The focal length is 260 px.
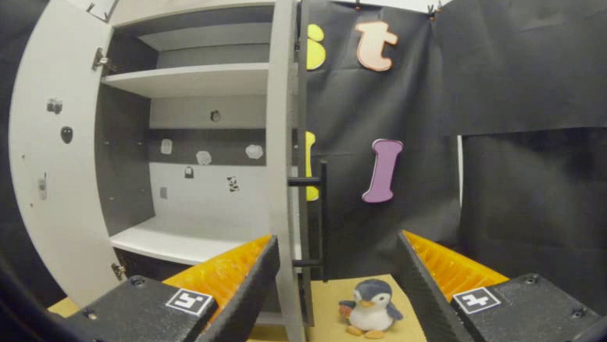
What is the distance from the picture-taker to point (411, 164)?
3.221 feet

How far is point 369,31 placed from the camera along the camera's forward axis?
0.94 metres

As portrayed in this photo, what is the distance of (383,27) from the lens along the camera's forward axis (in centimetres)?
94.1

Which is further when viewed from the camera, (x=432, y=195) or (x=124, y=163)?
(x=432, y=195)

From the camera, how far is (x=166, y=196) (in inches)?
29.59

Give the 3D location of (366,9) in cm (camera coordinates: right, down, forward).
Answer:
(28.9, -88.2, 96.0)

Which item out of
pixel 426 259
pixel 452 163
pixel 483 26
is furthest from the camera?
pixel 452 163

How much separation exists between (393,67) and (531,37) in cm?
62.0

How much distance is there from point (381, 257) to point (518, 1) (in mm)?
1294

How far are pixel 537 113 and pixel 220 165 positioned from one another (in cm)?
98.9

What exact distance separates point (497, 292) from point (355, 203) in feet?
3.18

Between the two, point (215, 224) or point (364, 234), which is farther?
point (364, 234)

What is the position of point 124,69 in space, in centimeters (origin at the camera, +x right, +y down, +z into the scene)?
(-51.7, -28.9, 51.9)

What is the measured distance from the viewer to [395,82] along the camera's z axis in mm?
949

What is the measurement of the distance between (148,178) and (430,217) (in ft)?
3.63

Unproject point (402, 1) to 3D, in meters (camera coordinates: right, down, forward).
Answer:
(0.514, -1.021, 0.986)

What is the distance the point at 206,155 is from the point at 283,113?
631 millimetres

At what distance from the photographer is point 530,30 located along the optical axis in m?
0.42

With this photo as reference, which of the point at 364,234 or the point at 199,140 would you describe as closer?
the point at 199,140

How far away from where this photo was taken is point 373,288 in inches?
22.43

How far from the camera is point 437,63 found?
3.052 ft

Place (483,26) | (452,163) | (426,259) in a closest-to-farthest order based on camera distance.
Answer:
1. (426,259)
2. (483,26)
3. (452,163)

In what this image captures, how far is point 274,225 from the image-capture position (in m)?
0.20
